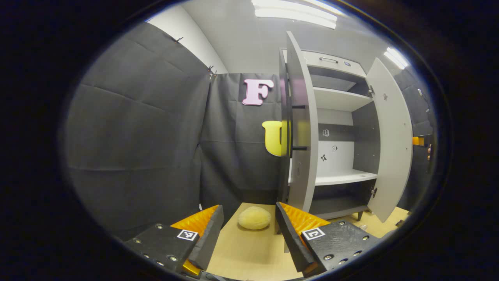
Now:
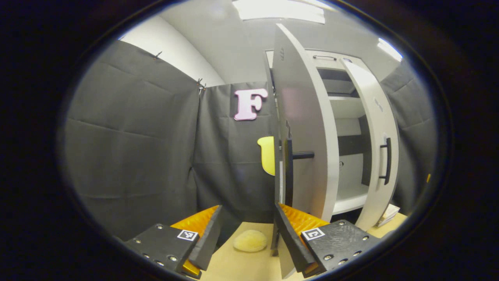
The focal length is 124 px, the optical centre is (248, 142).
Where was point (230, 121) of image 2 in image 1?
[238, 104]
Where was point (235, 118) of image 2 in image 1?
[243, 102]
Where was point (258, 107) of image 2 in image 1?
[264, 95]
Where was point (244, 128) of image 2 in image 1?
[251, 112]
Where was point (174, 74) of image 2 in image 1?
[190, 58]
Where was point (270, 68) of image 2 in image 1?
[285, 63]
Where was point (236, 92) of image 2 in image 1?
[245, 80]
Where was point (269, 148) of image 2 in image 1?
[273, 131]
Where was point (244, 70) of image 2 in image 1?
[250, 62]
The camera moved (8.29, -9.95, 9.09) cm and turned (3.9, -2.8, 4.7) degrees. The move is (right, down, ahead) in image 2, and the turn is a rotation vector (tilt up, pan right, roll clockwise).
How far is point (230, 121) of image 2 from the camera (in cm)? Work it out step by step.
In image 1: (238, 104)
Lens distortion: too large to triangulate
Depth by eye ≈ 97.8 cm
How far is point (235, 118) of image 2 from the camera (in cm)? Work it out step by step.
In image 1: (243, 102)
Lens distortion: too large to triangulate
Depth by eye ≈ 98.6 cm
